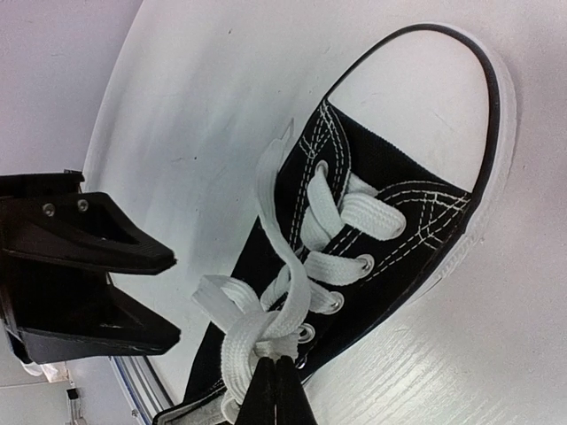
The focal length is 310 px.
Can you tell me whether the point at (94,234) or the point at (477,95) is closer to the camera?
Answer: the point at (477,95)
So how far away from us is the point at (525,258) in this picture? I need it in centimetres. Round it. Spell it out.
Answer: nine centimetres
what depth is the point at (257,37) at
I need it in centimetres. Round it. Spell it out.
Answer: twenty centimetres
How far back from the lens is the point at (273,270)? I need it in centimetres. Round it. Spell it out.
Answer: thirteen centimetres
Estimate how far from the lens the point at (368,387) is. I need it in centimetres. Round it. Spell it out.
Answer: thirteen centimetres
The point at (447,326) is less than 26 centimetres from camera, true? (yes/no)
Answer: yes
